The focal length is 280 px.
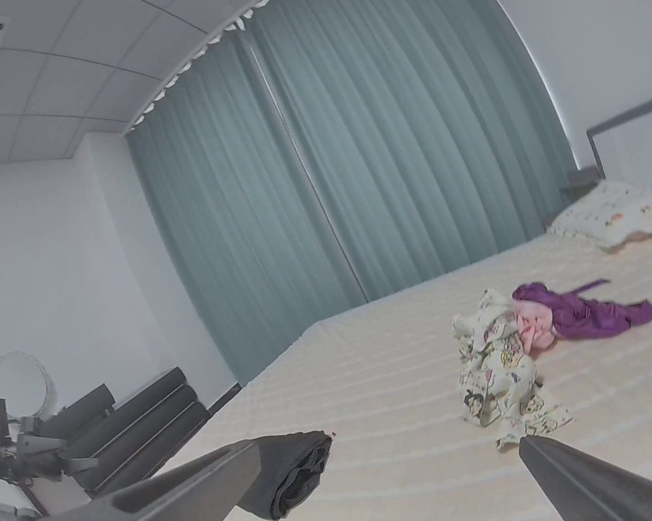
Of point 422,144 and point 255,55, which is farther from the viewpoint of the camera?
point 255,55

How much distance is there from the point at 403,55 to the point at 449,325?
1775 millimetres

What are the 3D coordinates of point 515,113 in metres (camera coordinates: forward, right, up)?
(1.459, 1.132, 0.981)

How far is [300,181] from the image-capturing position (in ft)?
6.859

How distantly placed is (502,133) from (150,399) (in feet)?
10.427

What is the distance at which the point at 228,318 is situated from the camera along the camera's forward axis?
260.4cm

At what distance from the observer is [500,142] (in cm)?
153.7

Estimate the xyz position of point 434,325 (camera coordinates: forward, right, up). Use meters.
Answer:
(0.890, 0.362, -0.215)

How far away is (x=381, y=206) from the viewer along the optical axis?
1.899 meters

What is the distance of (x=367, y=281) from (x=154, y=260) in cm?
201.5

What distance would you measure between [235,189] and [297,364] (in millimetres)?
1617

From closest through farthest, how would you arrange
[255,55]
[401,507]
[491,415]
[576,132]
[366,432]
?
[401,507]
[491,415]
[366,432]
[576,132]
[255,55]

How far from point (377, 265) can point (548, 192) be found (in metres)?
1.266

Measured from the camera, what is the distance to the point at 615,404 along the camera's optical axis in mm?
240

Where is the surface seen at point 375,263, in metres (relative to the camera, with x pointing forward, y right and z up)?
(1.980, 0.347, -0.019)

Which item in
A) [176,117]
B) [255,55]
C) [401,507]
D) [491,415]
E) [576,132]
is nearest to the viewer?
[401,507]

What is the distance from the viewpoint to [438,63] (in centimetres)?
157.3

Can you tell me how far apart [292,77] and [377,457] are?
2302 millimetres

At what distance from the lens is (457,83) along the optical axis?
155.7cm

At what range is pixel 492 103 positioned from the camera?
1502mm

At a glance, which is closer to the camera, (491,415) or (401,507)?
(401,507)

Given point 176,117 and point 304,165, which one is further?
point 176,117

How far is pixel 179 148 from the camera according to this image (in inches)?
96.77
